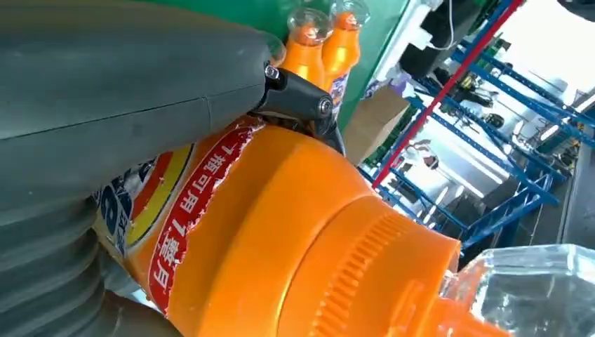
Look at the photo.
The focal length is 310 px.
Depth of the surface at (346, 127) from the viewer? 1.04 metres, roughly.
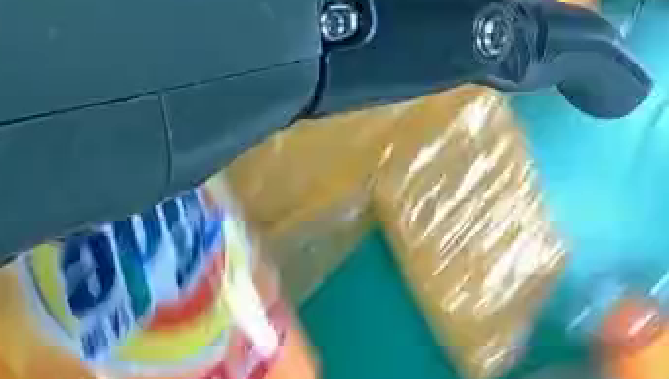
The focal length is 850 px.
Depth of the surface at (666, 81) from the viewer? 0.63 metres, roughly.
